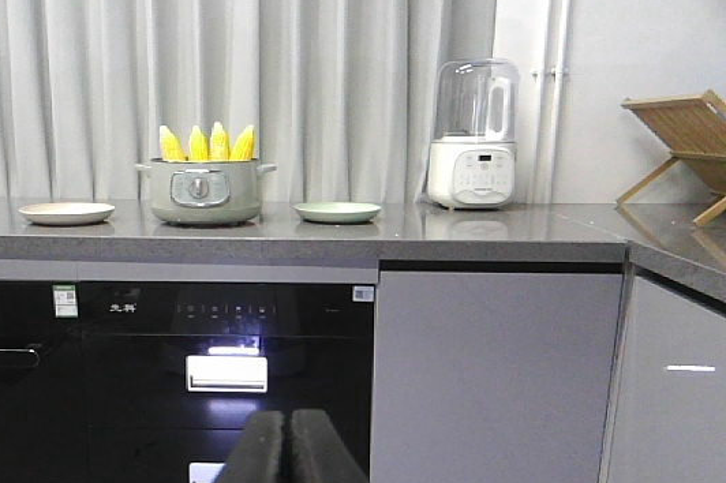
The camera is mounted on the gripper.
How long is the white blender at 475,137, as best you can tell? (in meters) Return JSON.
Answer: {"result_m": 0.361}
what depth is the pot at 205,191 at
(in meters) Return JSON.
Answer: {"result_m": 1.363}
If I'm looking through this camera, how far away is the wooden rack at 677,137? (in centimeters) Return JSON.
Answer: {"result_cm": 166.4}
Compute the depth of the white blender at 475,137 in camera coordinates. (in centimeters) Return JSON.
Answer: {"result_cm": 168.9}
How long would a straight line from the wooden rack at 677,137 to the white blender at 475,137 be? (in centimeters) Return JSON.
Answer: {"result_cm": 48.2}
